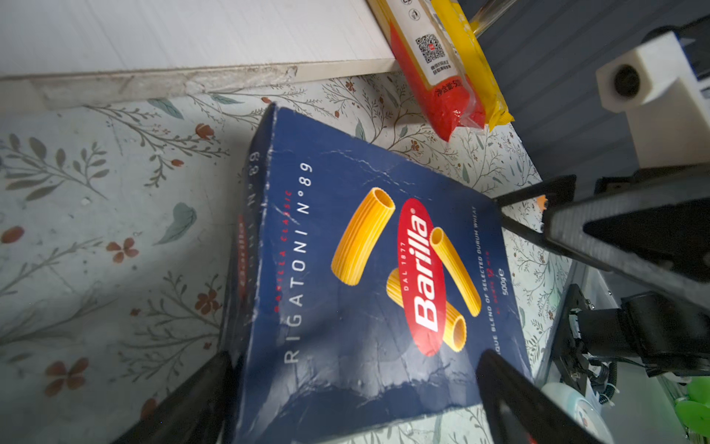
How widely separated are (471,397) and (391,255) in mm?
89

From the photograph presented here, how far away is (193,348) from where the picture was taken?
0.135 m

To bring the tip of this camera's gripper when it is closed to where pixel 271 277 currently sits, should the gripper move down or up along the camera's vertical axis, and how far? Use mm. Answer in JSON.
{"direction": "up", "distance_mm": 30}

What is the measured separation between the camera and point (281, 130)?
12.4 centimetres

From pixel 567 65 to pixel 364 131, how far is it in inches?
22.35

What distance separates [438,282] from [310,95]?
0.203 m

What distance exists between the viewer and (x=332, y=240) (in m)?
0.122

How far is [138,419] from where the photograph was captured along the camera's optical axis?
116 millimetres

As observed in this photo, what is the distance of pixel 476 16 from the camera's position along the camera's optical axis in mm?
331

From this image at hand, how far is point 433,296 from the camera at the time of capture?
0.148 metres

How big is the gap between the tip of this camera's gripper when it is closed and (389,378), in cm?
3.3

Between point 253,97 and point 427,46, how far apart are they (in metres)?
0.157

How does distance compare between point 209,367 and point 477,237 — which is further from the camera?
point 477,237

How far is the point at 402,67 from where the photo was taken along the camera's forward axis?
0.232m

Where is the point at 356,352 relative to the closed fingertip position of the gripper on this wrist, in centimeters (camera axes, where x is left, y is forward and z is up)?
(-0.1, 1.7, -0.3)

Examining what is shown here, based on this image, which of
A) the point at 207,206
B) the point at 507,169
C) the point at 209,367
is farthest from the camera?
the point at 507,169

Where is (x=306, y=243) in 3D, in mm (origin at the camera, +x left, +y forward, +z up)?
(22, 113, -9)

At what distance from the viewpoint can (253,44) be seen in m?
0.143

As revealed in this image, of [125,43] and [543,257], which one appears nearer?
[125,43]

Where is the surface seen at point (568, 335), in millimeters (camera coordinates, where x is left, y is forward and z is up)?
(-324, 378, -161)

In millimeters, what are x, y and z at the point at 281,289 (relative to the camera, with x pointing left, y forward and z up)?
(30, 101, -25)

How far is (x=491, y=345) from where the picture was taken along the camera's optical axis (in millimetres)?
166

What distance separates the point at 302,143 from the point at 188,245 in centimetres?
9.2

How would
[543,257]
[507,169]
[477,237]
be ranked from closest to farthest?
[477,237], [543,257], [507,169]

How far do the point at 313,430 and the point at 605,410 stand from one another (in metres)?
0.539

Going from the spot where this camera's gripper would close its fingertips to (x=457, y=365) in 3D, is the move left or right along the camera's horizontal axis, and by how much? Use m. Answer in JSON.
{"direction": "right", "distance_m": 0.059}

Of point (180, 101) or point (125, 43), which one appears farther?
point (180, 101)
